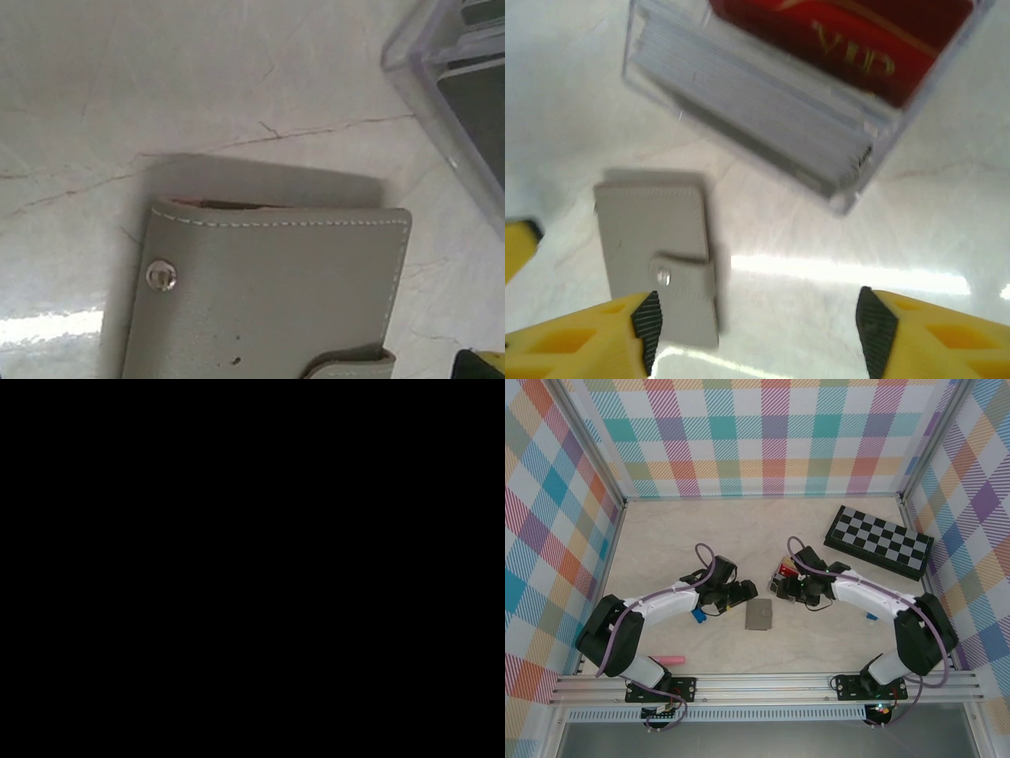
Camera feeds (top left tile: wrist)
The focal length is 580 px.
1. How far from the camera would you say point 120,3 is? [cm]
About 11.4 cm.
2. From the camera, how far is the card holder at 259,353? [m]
Maybe 0.142 m.
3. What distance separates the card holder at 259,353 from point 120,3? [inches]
I get 3.4 in.
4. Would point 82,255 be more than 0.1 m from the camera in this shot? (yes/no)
yes
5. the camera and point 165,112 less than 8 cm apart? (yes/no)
no
